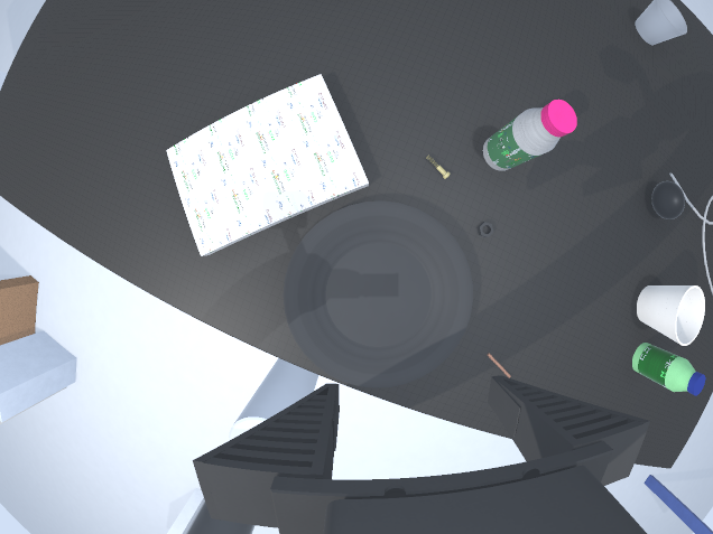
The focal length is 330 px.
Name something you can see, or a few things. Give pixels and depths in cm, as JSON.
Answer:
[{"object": "bolt", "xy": [438, 168], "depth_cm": 35.4}, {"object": "bottle", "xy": [529, 134], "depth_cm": 25.1}, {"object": "book", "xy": [265, 165], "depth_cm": 34.3}, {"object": "nut", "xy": [489, 230], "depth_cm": 36.2}, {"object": "ball", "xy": [668, 199], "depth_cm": 31.1}, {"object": "cup", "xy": [665, 308], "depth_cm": 30.3}]

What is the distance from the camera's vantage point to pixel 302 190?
345mm

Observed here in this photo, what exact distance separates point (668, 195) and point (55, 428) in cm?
275.8

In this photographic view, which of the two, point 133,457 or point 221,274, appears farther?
point 133,457

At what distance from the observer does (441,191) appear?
36.3 cm

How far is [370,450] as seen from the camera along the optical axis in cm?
124.6

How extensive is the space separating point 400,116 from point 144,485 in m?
2.09

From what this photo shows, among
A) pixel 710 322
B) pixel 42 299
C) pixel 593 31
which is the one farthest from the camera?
pixel 42 299

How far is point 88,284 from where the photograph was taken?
3.956 ft

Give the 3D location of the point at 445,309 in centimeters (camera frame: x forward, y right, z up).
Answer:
(36.4, 10.1, -4.8)

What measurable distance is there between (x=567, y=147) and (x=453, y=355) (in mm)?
308

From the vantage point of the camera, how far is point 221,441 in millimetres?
1258

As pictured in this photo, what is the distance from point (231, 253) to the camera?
1.225 ft

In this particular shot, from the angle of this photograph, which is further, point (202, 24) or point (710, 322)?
point (710, 322)

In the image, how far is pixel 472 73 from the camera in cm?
34.9

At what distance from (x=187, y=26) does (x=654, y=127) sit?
0.72 metres

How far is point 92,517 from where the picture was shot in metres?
1.37

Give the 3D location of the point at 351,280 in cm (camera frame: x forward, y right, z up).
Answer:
(37.0, -0.6, -1.5)
